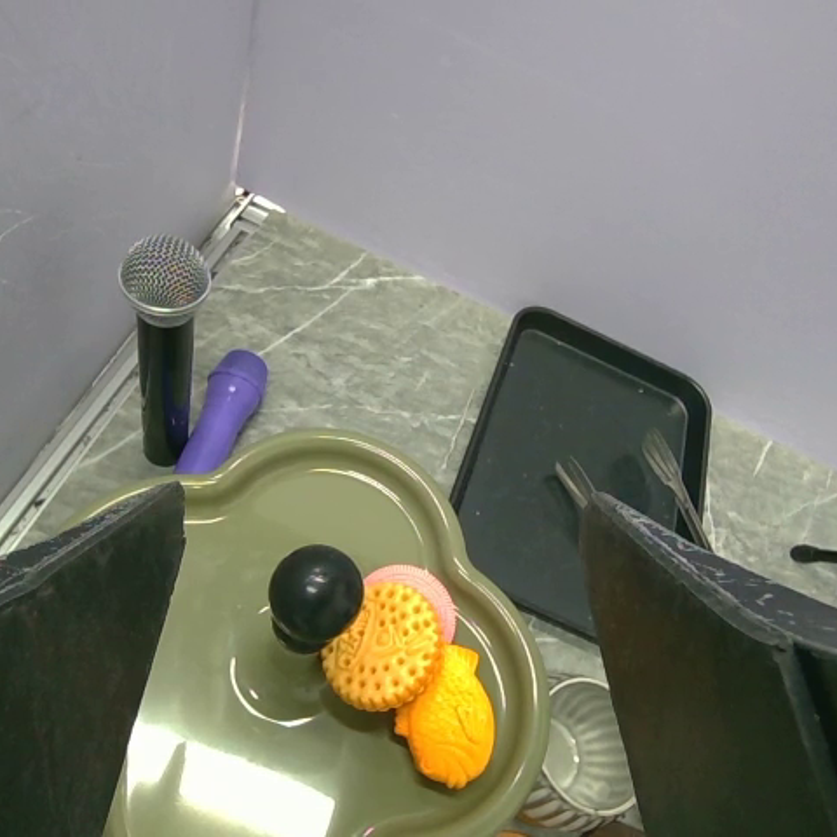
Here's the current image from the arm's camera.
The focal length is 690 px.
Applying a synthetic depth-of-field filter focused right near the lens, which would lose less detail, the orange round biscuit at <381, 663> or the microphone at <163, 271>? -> the orange round biscuit
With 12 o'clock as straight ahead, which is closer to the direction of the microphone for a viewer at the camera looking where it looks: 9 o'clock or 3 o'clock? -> 9 o'clock
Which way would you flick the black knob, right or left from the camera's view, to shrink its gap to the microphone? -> left
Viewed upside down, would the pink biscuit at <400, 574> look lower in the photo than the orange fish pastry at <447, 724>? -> yes
